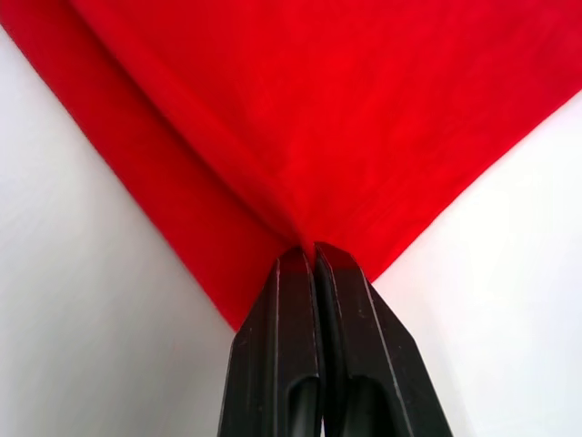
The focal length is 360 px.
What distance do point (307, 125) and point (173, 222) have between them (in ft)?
0.176

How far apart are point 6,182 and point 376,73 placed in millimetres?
128

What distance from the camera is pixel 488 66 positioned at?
0.481 feet

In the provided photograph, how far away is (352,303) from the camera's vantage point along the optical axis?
6.7 cm

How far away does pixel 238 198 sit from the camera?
107 millimetres

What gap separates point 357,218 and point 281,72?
0.185 feet

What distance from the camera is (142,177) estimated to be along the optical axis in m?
0.111

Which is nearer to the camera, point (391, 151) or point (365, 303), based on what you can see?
point (365, 303)

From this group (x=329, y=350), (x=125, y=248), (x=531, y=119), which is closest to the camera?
(x=329, y=350)

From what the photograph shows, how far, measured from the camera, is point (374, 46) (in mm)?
132

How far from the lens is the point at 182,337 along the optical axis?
9.9cm

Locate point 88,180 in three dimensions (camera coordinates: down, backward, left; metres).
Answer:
(-0.011, -0.109, 0.063)

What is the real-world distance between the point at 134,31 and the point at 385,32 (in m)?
0.091

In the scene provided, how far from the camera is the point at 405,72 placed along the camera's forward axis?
13.4cm

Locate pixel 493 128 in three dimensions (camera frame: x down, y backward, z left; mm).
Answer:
(-34, -139, -80)

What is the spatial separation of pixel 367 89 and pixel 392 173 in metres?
0.032

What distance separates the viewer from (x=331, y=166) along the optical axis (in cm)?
11.7

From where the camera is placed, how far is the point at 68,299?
0.330 ft

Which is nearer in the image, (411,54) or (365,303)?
(365,303)

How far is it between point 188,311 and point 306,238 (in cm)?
3.9

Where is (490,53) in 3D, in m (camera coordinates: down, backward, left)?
(-0.069, -0.148, -0.084)

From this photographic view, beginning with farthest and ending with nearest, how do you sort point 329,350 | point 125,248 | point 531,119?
point 531,119, point 125,248, point 329,350
